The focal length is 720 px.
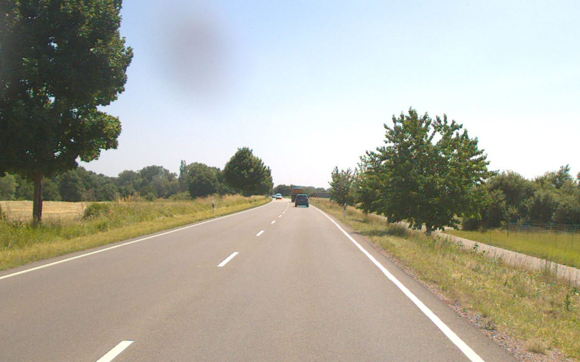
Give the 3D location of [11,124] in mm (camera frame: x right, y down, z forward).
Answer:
(-8767, -1684, 23090)

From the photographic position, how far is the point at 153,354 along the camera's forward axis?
273 inches

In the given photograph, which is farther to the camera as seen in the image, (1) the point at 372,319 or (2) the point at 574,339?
(1) the point at 372,319

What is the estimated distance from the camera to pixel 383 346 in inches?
286

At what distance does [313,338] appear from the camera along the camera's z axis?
304 inches

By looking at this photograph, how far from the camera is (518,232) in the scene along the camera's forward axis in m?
52.6

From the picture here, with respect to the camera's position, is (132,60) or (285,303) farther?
(132,60)

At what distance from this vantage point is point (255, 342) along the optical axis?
7.51 meters

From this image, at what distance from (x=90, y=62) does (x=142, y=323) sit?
16315 millimetres

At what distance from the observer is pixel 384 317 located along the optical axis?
29.7 ft

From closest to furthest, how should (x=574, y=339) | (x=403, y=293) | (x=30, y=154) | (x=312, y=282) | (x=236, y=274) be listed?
1. (x=574, y=339)
2. (x=403, y=293)
3. (x=312, y=282)
4. (x=236, y=274)
5. (x=30, y=154)

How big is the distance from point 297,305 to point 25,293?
430cm

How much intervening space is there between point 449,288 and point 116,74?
1516cm

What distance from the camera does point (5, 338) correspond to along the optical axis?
7.60 meters

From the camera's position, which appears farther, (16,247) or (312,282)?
(16,247)

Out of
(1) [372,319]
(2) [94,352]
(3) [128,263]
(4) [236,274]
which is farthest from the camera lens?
(3) [128,263]

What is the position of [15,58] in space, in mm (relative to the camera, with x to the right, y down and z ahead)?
(-9120, -3892, 24423)

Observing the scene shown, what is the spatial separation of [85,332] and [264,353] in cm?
227

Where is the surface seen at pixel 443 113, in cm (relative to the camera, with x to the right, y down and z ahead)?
(698, -292, 3234)

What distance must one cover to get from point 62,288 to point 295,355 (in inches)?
239

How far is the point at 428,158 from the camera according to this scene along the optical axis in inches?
1247

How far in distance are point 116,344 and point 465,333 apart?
3.75m

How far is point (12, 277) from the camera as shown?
13058 mm
